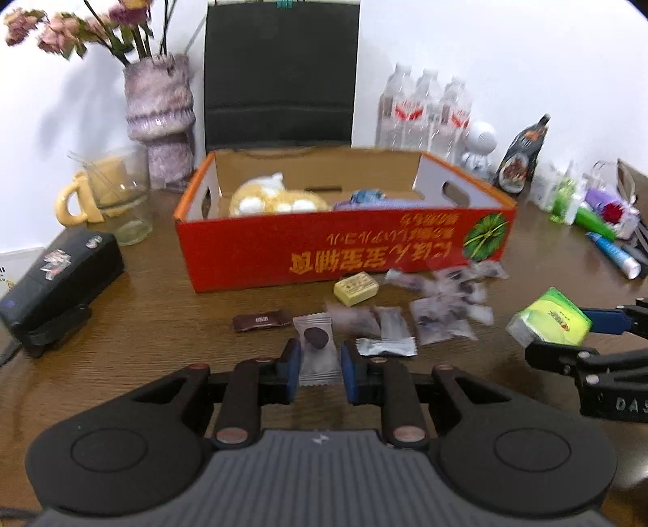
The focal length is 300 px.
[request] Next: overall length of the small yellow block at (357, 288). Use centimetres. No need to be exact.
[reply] About 4 centimetres, I think.
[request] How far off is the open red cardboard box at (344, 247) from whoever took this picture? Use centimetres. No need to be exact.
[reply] Approximately 25 centimetres.
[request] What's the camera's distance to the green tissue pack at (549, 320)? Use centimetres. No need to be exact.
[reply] I'd say 16 centimetres.
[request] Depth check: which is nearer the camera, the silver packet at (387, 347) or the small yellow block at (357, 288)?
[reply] That would be the silver packet.
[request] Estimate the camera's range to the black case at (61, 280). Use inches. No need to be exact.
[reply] Around 7 inches.
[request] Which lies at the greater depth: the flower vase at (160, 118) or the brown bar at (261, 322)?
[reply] The flower vase is the more distant one.
